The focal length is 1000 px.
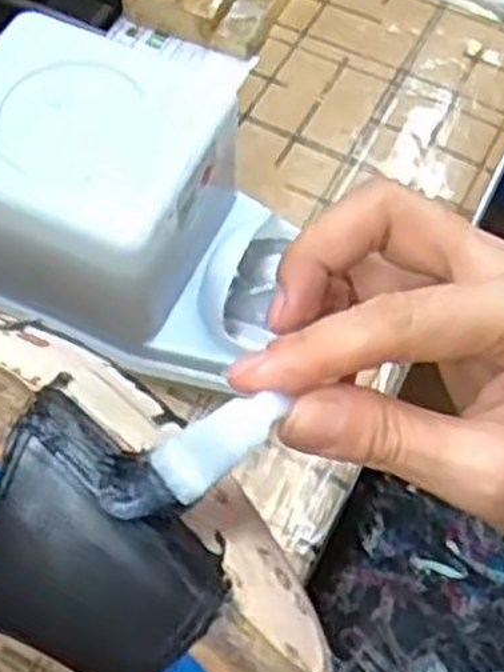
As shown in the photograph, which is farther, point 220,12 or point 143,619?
point 220,12

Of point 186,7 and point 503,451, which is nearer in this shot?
point 503,451

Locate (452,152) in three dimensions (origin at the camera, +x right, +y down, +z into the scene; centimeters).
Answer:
(10.7, -9.8, 53.4)

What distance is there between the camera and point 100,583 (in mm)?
210

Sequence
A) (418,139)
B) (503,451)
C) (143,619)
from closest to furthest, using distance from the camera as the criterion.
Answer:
(143,619), (503,451), (418,139)

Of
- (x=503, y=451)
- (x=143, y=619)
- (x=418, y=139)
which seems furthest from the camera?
(x=418, y=139)

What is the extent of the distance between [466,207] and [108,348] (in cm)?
20.1

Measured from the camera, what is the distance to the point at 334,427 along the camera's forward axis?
250mm

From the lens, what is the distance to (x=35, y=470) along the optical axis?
0.684 ft

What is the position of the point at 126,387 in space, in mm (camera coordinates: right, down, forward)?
(-34, 13, 269)

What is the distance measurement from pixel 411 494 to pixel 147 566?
0.359 m

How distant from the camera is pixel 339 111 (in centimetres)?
54.4

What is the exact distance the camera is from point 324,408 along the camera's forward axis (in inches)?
9.81

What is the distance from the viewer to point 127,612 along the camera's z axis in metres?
0.210

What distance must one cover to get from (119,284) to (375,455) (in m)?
0.182

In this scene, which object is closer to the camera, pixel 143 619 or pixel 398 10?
pixel 143 619

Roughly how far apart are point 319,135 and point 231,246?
129 mm

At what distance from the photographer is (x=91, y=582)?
210mm

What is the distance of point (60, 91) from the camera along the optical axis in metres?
0.432

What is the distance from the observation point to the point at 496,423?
0.260m

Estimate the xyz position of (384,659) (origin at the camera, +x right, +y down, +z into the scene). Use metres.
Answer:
(0.063, 0.154, 0.503)

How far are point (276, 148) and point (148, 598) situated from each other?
1.171ft

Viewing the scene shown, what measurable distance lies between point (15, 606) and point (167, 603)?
3.4cm
